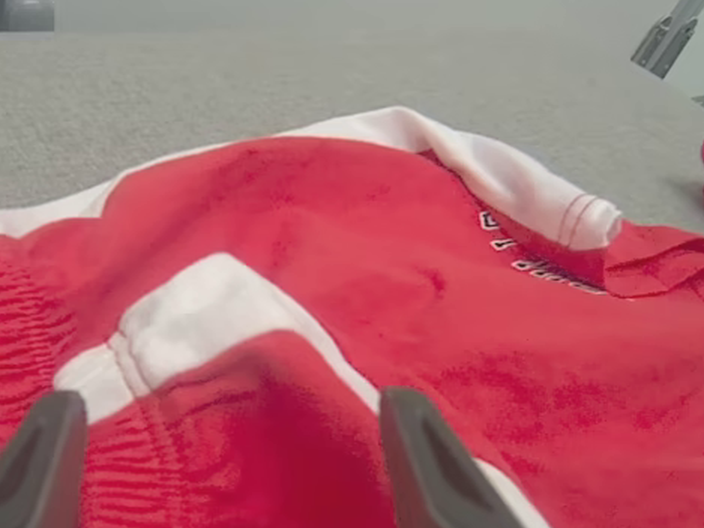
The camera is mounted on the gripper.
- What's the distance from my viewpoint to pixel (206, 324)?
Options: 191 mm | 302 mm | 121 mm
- 121 mm
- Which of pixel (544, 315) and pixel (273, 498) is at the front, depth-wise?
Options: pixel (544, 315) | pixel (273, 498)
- pixel (273, 498)
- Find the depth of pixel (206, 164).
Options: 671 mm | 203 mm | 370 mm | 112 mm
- 203 mm
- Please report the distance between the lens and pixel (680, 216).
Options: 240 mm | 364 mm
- 364 mm
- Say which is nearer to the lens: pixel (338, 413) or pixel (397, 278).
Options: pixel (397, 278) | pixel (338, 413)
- pixel (338, 413)
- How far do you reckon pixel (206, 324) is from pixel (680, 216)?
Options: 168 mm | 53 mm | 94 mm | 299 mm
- 299 mm
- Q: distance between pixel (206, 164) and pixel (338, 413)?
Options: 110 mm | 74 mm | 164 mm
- 110 mm
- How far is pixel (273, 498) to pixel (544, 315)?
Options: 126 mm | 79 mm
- 126 mm
